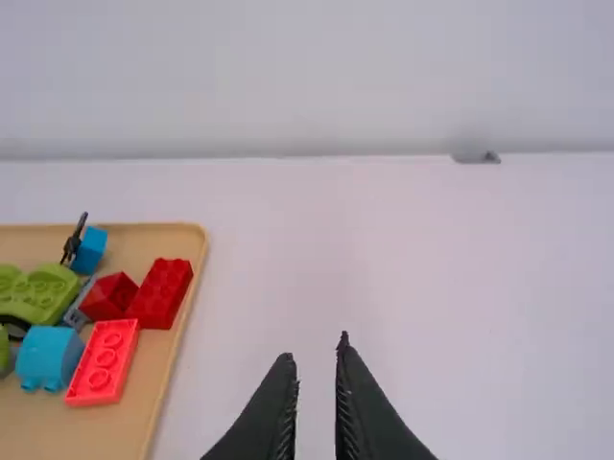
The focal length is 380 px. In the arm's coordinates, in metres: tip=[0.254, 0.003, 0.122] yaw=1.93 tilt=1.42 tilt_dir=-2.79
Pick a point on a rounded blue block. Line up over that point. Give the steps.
Rounded blue block: pixel (43, 358)
Going straight down, the gripper lands: below the picture
Gap right in the picture ≈ -0.185 m
Gap up in the picture ≈ 0.099 m
Picture right, in the arm's axes = (cos(yaw), sin(yaw)) = (cos(1.93), sin(1.93)) = (-0.352, 0.936)
Picture up, in the arm's axes = (-sin(yaw), cos(yaw)) = (-0.936, -0.352)
Move = gap right × picture right + gap up × picture up = -0.185 × (-0.352, 0.936) + 0.099 × (-0.936, -0.352) = (-0.028, -0.208) m
Target = tip + move = (0.254, 0.003) + (-0.028, -0.208) = (0.226, -0.205) m
Distance to move = √((-0.028)² + (-0.208)²) = 0.210 m
Already lined up (within 0.02 m)? 0.210 ≥ 0.02, so no
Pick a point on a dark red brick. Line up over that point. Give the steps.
Dark red brick: pixel (161, 292)
Going straight down, the gripper lands: below the picture
Gap right in the picture ≈ -0.126 m
Gap up in the picture ≈ 0.164 m
Picture right, in the arm's axes = (cos(yaw), sin(yaw)) = (cos(1.93), sin(1.93)) = (-0.352, 0.936)
Picture up, in the arm's axes = (-sin(yaw), cos(yaw)) = (-0.936, -0.352)
Move = gap right × picture right + gap up × picture up = -0.126 × (-0.352, 0.936) + 0.164 × (-0.936, -0.352) = (-0.109, -0.176) m
Target = tip + move = (0.254, 0.003) + (-0.109, -0.176) = (0.145, -0.173) m
Distance to move = √((-0.109)² + (-0.176)²) = 0.207 m
Already lined up (within 0.02 m)? 0.207 ≥ 0.02, so no
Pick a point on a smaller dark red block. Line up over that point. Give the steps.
Smaller dark red block: pixel (108, 294)
Going straight down, the gripper lands: below the picture
Gap right in the picture ≈ -0.163 m
Gap up in the picture ≈ 0.153 m
Picture right, in the arm's axes = (cos(yaw), sin(yaw)) = (cos(1.93), sin(1.93)) = (-0.352, 0.936)
Picture up, in the arm's axes = (-sin(yaw), cos(yaw)) = (-0.936, -0.352)
Move = gap right × picture right + gap up × picture up = -0.163 × (-0.352, 0.936) + 0.153 × (-0.936, -0.352) = (-0.086, -0.206) m
Target = tip + move = (0.254, 0.003) + (-0.086, -0.206) = (0.168, -0.203) m
Distance to move = √((-0.086)² + (-0.206)²) = 0.223 m
Already lined up (within 0.02 m)? 0.223 ≥ 0.02, so no
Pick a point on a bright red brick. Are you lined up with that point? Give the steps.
Bright red brick: pixel (103, 362)
Going straight down, the gripper lands: below the picture
Gap right in the picture ≈ -0.150 m
Gap up in the picture ≈ 0.103 m
Picture right, in the arm's axes = (cos(yaw), sin(yaw)) = (cos(1.93), sin(1.93)) = (-0.352, 0.936)
Picture up, in the arm's axes = (-sin(yaw), cos(yaw)) = (-0.936, -0.352)
Move = gap right × picture right + gap up × picture up = -0.150 × (-0.352, 0.936) + 0.103 × (-0.936, -0.352) = (-0.044, -0.177) m
Target = tip + move = (0.254, 0.003) + (-0.044, -0.177) = (0.210, -0.174) m
Distance to move = √((-0.044)² + (-0.177)²) = 0.182 m
Lined up (within 0.02 m)? 0.182 ≥ 0.02, so no
